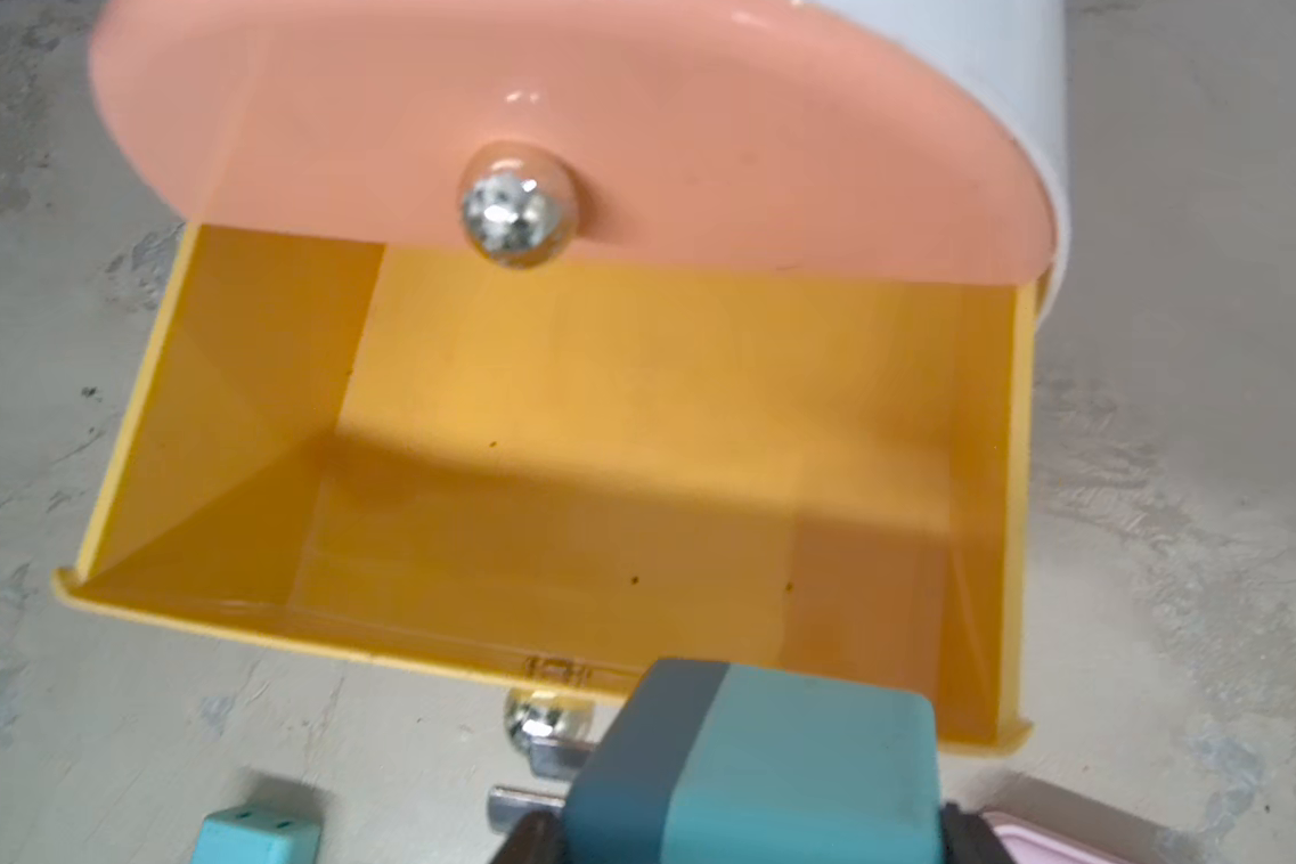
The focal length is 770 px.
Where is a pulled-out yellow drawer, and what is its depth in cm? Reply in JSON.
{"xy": [551, 477], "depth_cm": 25.8}
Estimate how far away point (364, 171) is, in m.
0.15
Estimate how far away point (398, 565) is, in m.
0.25
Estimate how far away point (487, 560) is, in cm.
25.2
